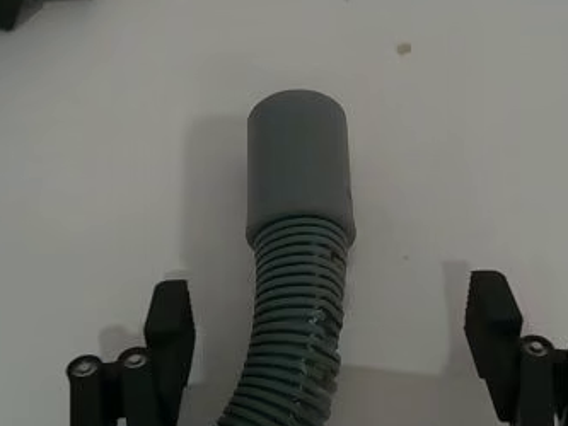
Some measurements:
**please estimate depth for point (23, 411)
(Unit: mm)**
Close to 185 mm.

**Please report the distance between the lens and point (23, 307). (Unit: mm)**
Estimated at 199 mm.

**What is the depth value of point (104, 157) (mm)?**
221 mm.

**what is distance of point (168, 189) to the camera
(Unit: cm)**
Its depth is about 21.5 cm.

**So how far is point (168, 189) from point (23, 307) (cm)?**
Around 5.6 cm, point to point.

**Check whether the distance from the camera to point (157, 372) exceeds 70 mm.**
yes

